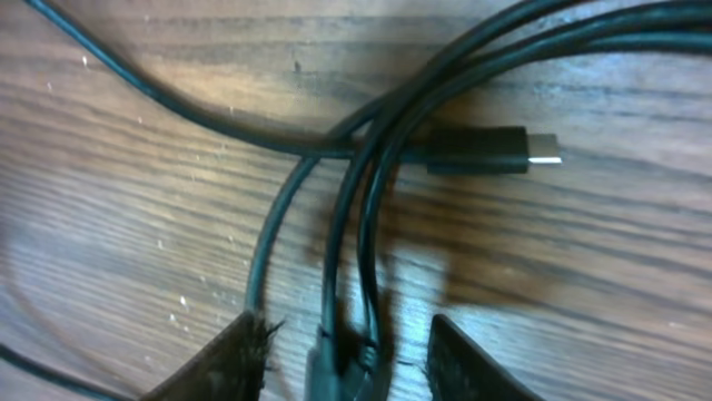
For this image, determine the depth of the small connector at (465, 150).
The distance from the camera to the small connector at (465, 150) is 87 mm.
How long is the small connector at (465, 150) please?
The overall length of the small connector at (465, 150) works out to 32 mm.
Looking at the picture, what's the actual width of the small connector at (465, 150)?
The width of the small connector at (465, 150) is 11 mm.
